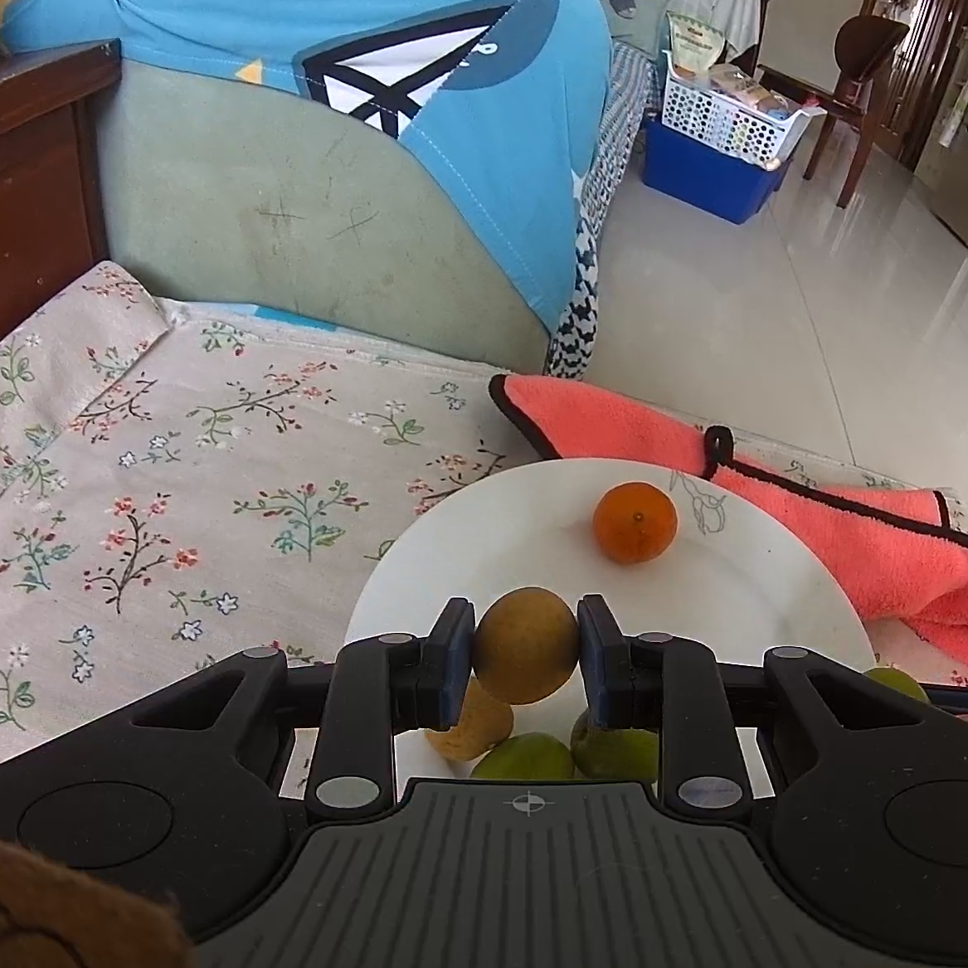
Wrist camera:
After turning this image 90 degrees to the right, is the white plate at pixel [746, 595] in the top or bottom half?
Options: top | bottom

bottom

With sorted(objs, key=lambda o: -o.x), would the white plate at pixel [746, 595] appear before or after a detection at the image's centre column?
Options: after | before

before

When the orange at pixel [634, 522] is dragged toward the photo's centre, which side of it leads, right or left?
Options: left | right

left

